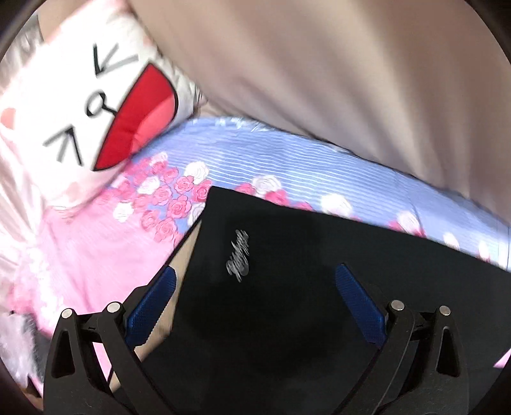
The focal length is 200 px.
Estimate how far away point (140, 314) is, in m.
0.07
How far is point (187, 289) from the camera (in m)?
0.16
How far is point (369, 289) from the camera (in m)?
0.08
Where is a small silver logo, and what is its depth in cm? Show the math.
Location: (238, 257)
Endpoints: (237, 229), (237, 281)
Apparent size = 281 - 229 = 52 px
Real size ≈ 5.0 cm
Distance from the camera = focal length * real size / apparent size = 200 * 5.0 / 52 = 19.2 cm
